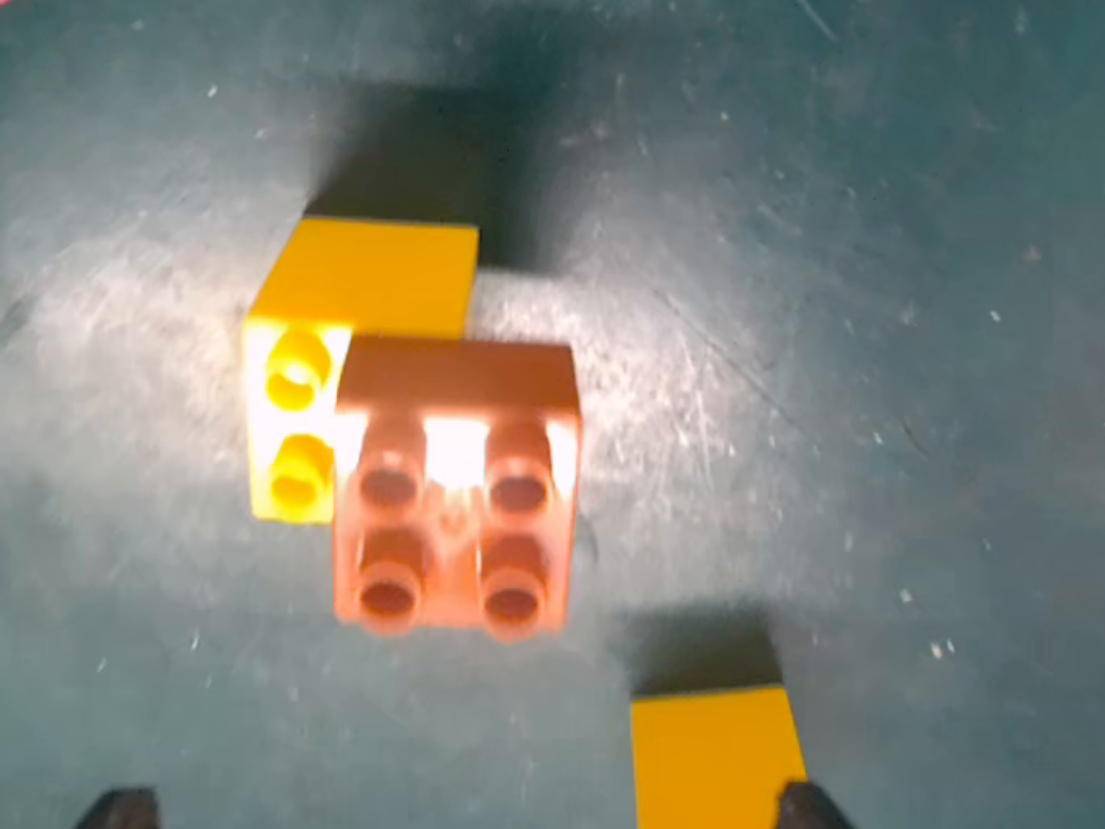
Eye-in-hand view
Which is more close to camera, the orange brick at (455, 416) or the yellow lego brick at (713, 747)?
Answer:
the orange brick
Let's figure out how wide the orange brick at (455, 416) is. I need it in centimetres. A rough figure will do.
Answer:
3 cm
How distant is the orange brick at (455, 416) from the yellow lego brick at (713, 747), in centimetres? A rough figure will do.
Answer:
11 cm
